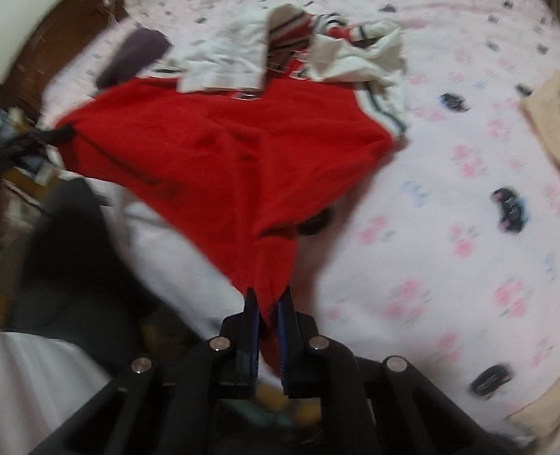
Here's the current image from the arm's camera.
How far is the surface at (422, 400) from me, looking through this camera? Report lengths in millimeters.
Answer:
Measured from the camera, the surface at (422, 400) is 51 mm away.
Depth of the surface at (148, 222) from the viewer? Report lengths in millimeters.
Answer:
The surface at (148, 222) lies at roughly 220 mm from the camera.
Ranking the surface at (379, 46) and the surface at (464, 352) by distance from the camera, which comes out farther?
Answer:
Between the surface at (464, 352) and the surface at (379, 46), the one that lies farther from the camera is the surface at (379, 46).
